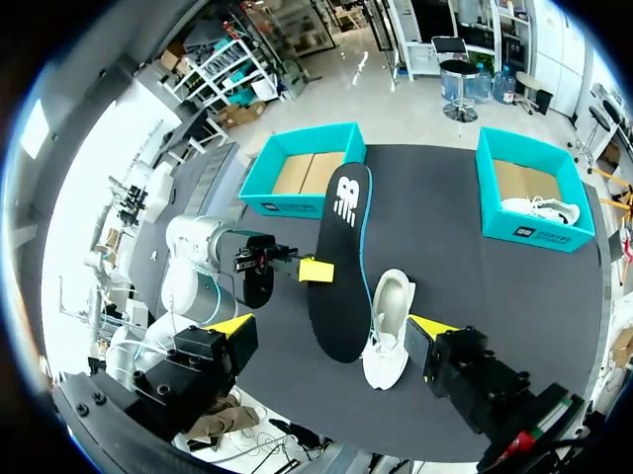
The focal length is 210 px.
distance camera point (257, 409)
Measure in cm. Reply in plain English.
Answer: About 113.7 centimeters from the camera.
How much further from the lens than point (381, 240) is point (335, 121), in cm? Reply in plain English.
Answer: The gap is 151.2 centimeters.
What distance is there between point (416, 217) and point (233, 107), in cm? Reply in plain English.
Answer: About 377.9 centimeters, straight-line.
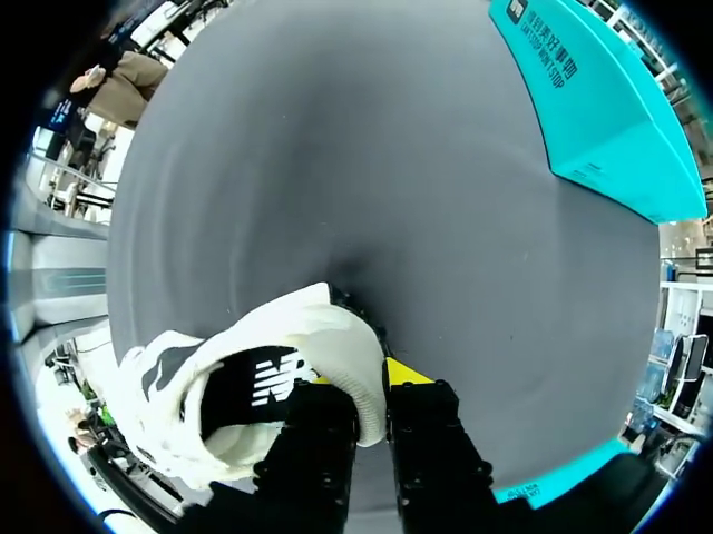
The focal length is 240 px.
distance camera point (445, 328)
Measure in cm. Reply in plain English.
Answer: About 18.0 centimeters from the camera.
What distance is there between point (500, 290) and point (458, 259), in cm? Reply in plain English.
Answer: About 4.7 centimeters, straight-line.
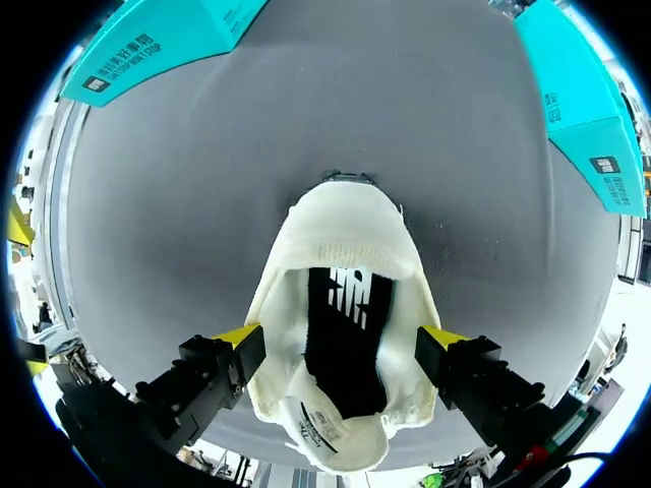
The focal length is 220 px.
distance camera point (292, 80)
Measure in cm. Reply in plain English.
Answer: About 14.6 centimeters from the camera.
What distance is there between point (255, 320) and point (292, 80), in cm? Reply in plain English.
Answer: About 19.6 centimeters, straight-line.
